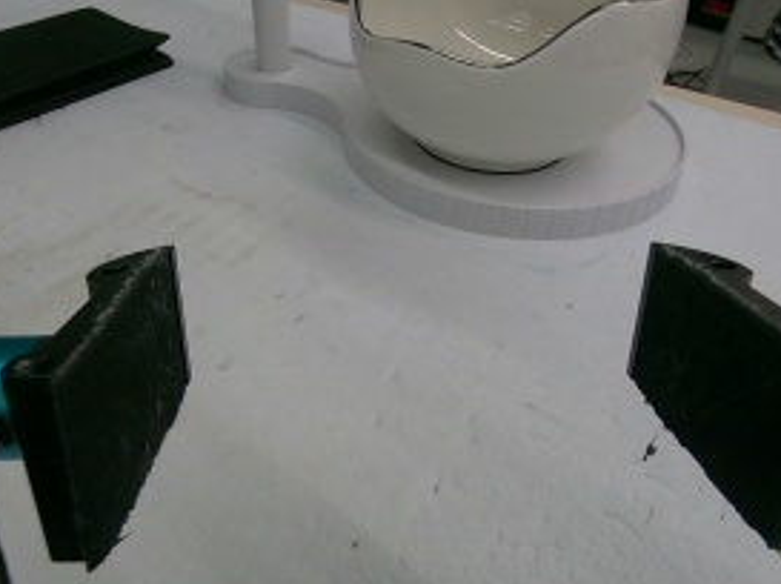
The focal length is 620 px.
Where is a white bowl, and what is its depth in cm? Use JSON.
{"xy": [550, 78], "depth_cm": 21.6}
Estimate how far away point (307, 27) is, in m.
0.458
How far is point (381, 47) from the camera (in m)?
0.236
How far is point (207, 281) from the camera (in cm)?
23.6
